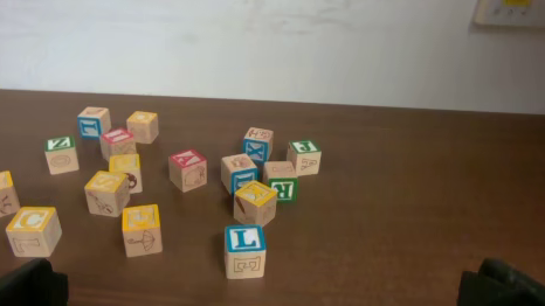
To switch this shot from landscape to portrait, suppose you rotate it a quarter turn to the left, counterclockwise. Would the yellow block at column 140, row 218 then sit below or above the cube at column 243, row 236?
below
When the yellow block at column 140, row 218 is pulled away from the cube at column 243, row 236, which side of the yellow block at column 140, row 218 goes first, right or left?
left
